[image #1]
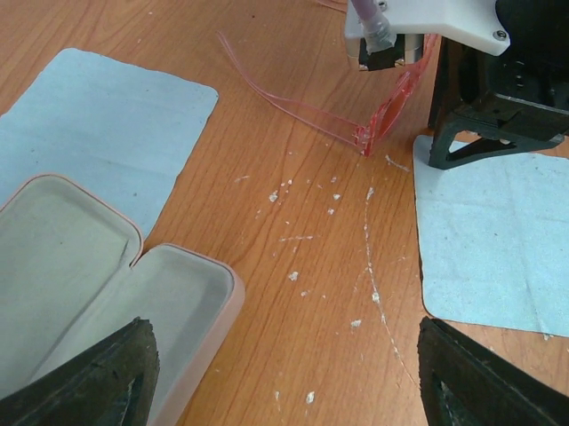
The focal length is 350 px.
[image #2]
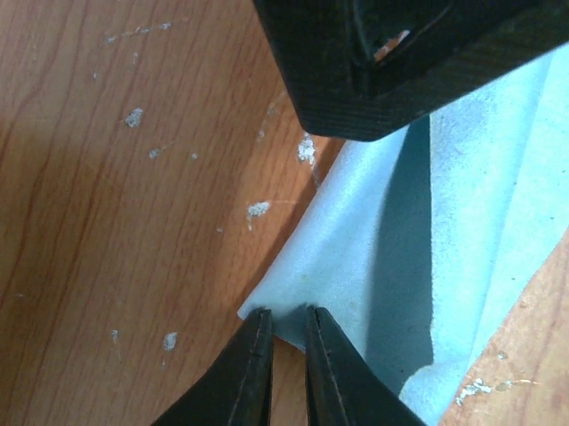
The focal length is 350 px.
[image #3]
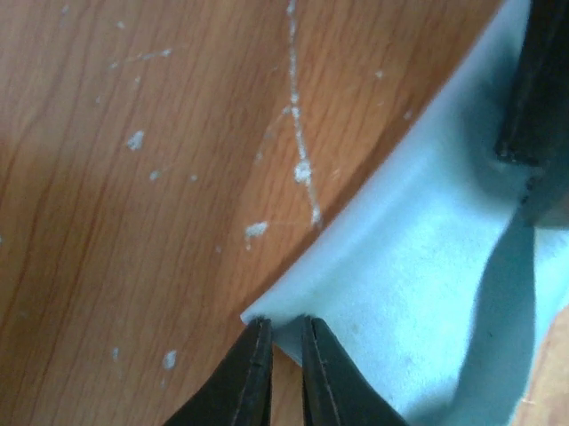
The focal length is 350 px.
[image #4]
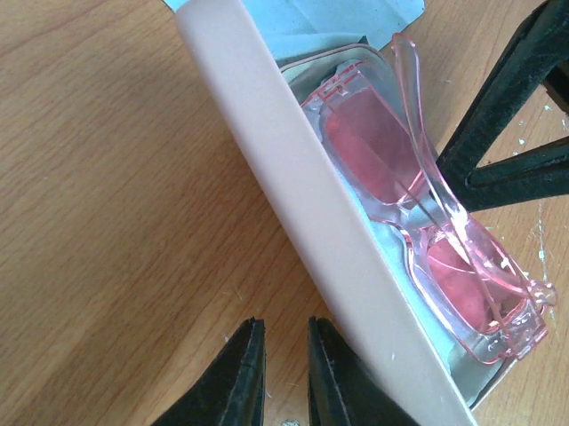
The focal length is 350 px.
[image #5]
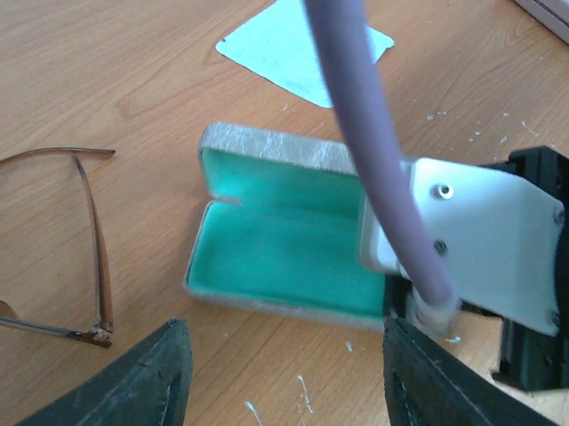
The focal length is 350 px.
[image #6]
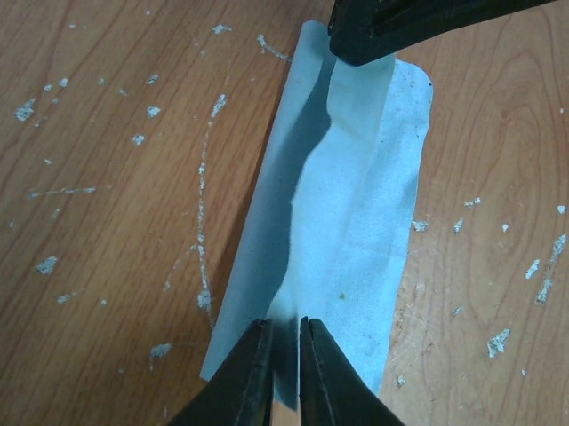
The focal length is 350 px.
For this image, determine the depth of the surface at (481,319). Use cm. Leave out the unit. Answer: 13.2
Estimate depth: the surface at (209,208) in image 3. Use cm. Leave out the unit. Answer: 10.3
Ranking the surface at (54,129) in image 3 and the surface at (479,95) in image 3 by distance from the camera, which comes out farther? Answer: surface at (54,129) in image 3
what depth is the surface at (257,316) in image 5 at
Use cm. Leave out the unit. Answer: 21.6
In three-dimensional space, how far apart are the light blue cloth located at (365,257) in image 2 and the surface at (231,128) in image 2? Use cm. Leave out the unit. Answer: 5.2
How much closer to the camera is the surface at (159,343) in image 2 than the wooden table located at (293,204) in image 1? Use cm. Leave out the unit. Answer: 13.2
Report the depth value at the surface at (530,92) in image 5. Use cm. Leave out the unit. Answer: 34.8
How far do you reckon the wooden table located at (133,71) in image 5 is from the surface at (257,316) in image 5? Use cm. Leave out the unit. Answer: 24.1
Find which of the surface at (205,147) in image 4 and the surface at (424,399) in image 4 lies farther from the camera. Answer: surface at (205,147) in image 4
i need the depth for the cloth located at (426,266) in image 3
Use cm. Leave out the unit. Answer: 9.0
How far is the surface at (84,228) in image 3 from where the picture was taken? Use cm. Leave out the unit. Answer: 10.9
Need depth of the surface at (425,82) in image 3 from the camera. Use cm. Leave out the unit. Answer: 9.3
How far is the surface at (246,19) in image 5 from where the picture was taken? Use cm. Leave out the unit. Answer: 35.9
